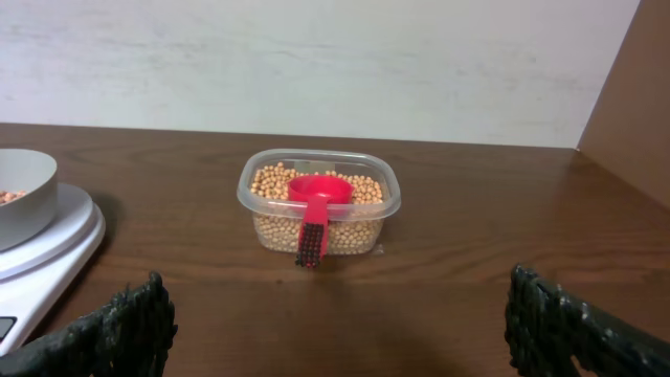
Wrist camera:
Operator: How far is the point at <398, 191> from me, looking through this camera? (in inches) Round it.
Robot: 13 in
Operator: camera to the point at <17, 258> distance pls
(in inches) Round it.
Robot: 11 in
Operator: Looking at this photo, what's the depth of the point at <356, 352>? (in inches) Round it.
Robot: 10 in
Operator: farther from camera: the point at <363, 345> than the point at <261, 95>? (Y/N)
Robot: N
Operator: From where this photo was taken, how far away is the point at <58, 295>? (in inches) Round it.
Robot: 11 in
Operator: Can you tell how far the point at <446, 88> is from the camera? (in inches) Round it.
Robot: 23 in
